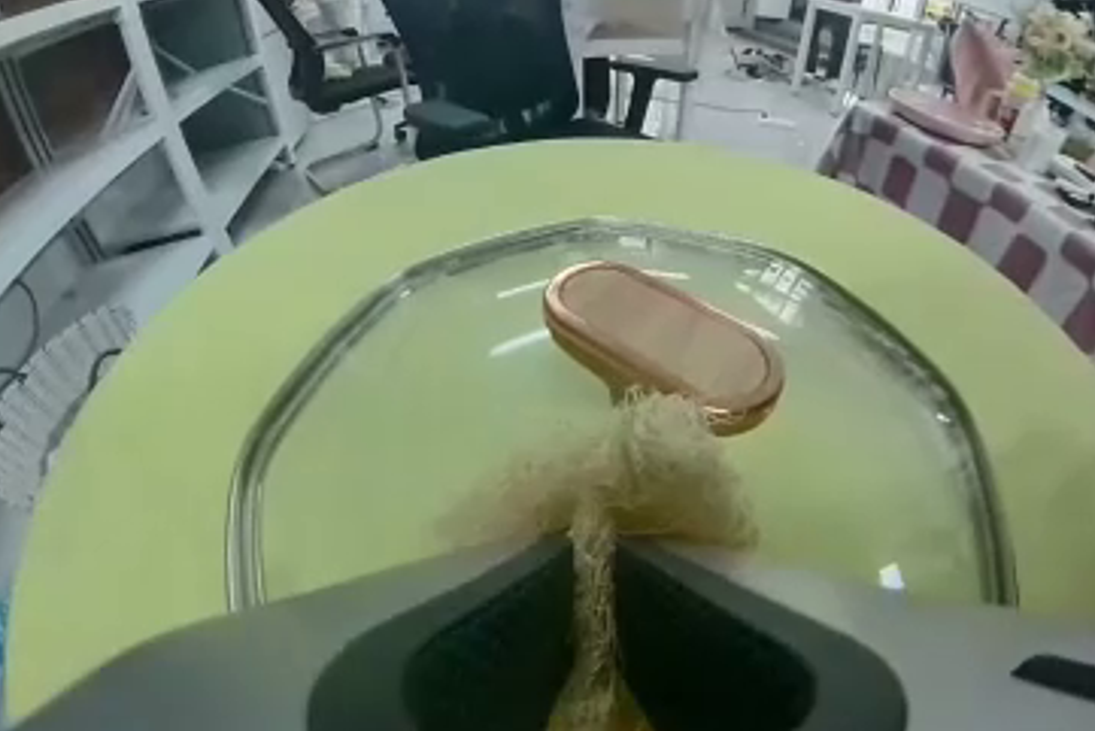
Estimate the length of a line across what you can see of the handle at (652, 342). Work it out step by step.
Real size ≈ 7.1 cm
Edges: (551, 285), (772, 411)
Size in pixels = sqrt((772 - 551)^2 + (411 - 285)^2) = 254 px
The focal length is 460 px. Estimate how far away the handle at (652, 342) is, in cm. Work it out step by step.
Distance = focal length * real size / size in pixels = 460 * 7.1 / 254 = 12.9 cm
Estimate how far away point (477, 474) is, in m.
0.165
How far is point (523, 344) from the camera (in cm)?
21.4
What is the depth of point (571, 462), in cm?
11.0
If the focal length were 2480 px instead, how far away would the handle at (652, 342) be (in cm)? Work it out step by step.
Distance = focal length * real size / size in pixels = 2480 * 7.1 / 254 = 69.3 cm
